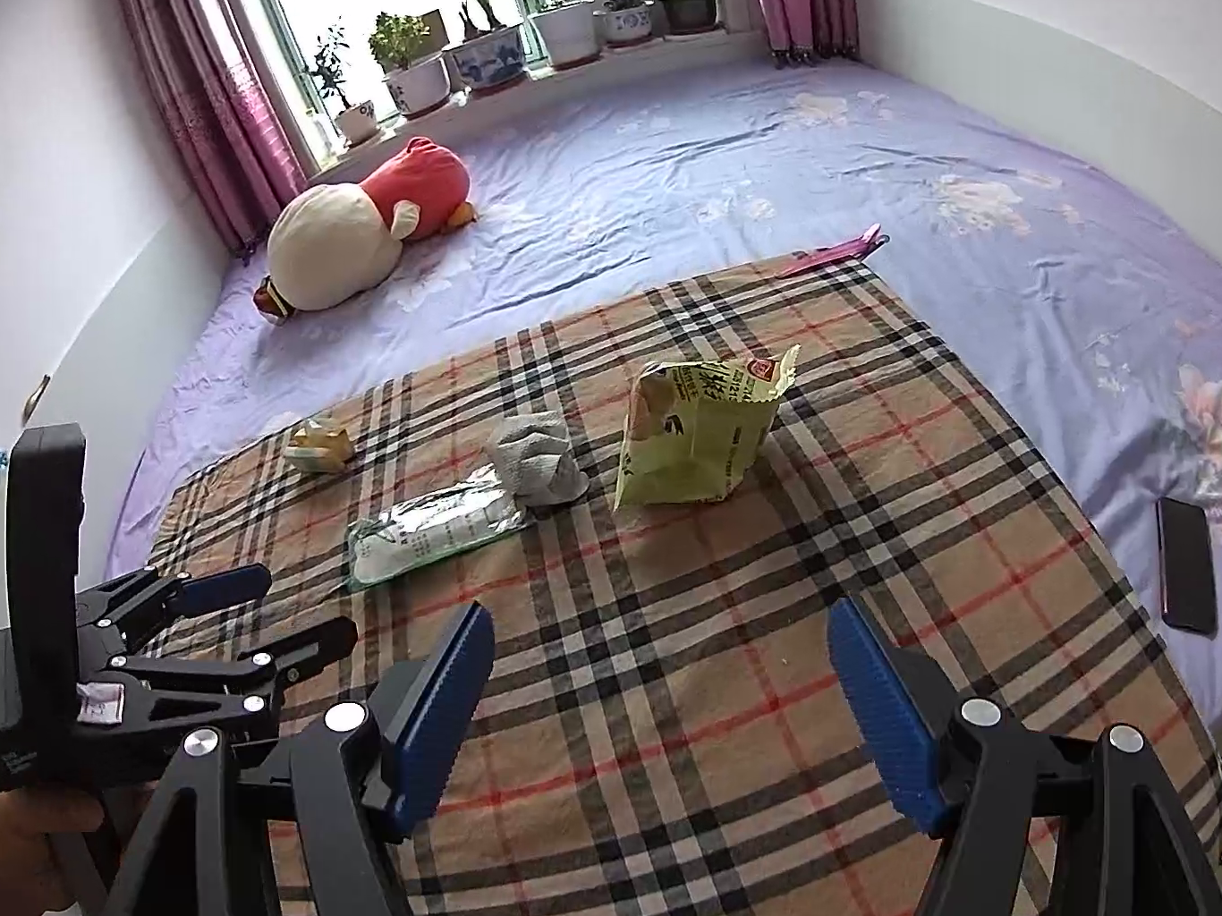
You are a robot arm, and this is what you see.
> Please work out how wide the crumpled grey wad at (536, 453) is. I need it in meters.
0.035 meters.
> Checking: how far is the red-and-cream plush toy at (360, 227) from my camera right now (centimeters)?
90.2 centimeters.
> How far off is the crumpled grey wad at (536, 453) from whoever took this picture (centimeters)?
23.2 centimeters.
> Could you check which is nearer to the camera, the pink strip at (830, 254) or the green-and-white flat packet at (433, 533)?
The green-and-white flat packet.
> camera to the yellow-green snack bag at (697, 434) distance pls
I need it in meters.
0.211 meters.
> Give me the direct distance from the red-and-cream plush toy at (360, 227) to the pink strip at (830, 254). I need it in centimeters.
97.1 centimeters.
